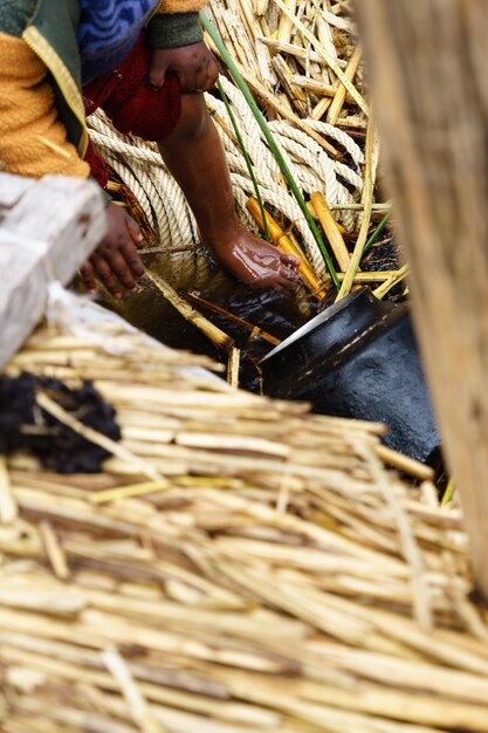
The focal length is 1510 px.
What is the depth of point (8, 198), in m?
1.864
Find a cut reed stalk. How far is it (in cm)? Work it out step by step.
Pixel: (287, 248)
Endpoints: (248, 199), (324, 295)
Apparent span = sqrt((324 - 248)^2 + (295 - 199)^2) = 122 px
Real span: about 23.0 cm
Distance from the camera = focal length * real span / apparent span = 1510 * 23.0 / 122 = 284.7 cm
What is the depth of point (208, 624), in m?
1.613
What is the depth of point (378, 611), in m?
1.619
